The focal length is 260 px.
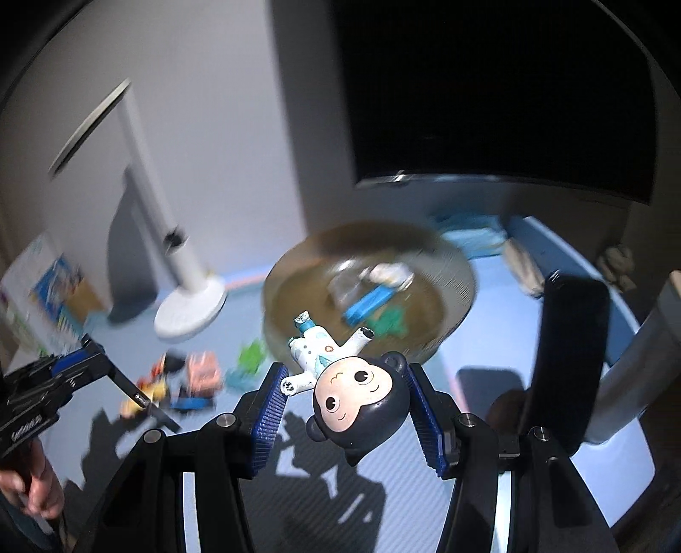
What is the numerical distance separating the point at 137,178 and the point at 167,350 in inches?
13.03

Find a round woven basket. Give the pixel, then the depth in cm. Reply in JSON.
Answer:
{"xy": [460, 281], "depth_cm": 32.5}

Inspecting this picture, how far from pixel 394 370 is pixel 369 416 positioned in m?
0.024

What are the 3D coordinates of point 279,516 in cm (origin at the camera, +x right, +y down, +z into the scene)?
(-6.1, 20.7, 18.4)

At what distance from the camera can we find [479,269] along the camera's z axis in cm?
42.9

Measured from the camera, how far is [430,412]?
3.27 inches

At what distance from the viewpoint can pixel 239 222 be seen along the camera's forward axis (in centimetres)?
44.8

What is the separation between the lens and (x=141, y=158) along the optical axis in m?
0.276

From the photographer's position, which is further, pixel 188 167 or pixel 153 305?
pixel 153 305

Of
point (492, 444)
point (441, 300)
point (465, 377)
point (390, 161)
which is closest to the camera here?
point (492, 444)

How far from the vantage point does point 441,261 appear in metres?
0.371

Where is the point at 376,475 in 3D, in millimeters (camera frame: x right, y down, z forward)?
(32, 167, 210)

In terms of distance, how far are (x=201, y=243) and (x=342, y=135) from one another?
33.1cm

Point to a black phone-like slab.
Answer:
[570, 362]

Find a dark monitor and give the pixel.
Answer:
[490, 94]

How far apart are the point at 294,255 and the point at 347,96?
9.60 inches

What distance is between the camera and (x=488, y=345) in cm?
30.8

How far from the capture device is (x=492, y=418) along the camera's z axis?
0.231 metres

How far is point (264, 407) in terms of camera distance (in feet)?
0.290

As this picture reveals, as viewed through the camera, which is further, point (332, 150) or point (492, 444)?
point (332, 150)
